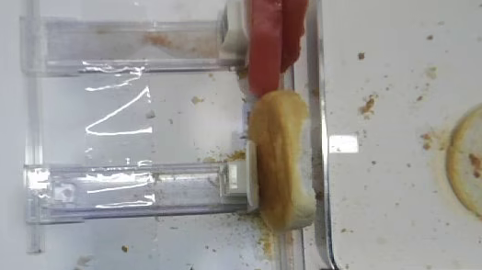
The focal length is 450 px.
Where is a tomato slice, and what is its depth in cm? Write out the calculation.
Location: (267, 16)
Opposite edges: (250, 47), (282, 48)
Span in pixels = √((282 - 250)² + (48 - 47)²) = 32 px
Actual span ≈ 1.8 cm
Depth = focal length · actual span / span in pixels = 450 · 1.8 / 32 = 25.3 cm
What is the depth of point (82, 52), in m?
0.32
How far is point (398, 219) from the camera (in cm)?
32.0
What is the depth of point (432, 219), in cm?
32.2
